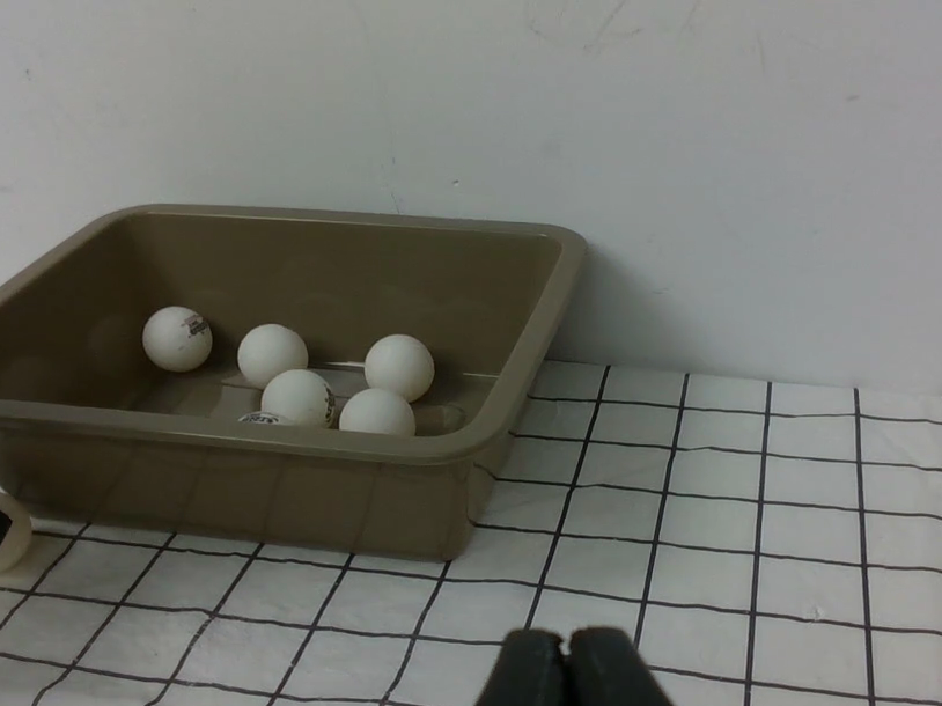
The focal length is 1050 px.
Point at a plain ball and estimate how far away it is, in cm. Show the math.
Pixel: (398, 360)
Endpoints: (368, 353), (433, 378)
Apparent size = √((433 - 368)² + (378 - 353)²) = 70 px
Physical size ≈ 4.0 cm
Distance = focal length × physical size / apparent size = 1050 × 4.0 / 70 = 60.0 cm
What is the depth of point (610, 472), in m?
0.557
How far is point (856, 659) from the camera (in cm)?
44.0
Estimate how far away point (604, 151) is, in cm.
56.8
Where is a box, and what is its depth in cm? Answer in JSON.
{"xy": [110, 438], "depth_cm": 45.5}
